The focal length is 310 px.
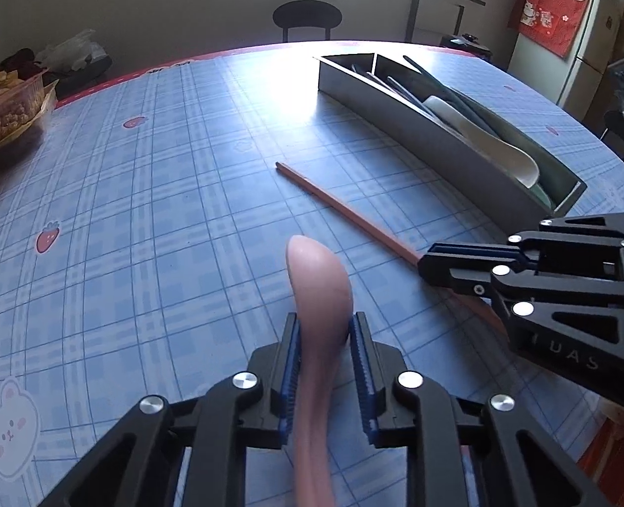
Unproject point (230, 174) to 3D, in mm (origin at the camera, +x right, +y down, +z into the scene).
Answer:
(-58, -56, 205)

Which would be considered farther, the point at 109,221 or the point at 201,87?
the point at 201,87

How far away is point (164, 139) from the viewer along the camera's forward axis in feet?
0.78

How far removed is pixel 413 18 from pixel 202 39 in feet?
3.28

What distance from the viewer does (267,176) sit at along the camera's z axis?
8.08 inches

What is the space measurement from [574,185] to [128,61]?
1.28 metres

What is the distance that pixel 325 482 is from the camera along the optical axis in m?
0.09

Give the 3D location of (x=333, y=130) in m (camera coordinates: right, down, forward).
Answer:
(0.018, -0.107, 0.250)

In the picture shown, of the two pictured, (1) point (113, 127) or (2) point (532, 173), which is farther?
(1) point (113, 127)

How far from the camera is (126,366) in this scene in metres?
0.12

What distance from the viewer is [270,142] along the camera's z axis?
233 mm

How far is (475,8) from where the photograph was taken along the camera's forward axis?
1.11m

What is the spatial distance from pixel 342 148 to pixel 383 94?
0.198 feet

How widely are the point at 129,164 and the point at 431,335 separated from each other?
25.1 cm

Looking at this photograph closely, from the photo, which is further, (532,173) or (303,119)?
(303,119)

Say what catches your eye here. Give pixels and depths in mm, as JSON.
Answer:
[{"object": "round table", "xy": [126, 228], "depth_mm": 171}, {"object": "pink spoon", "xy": [319, 307], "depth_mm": 115}, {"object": "black chair", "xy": [307, 18], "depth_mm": 841}]

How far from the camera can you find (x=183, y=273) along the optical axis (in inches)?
6.04

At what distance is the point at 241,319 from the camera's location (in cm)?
14.0
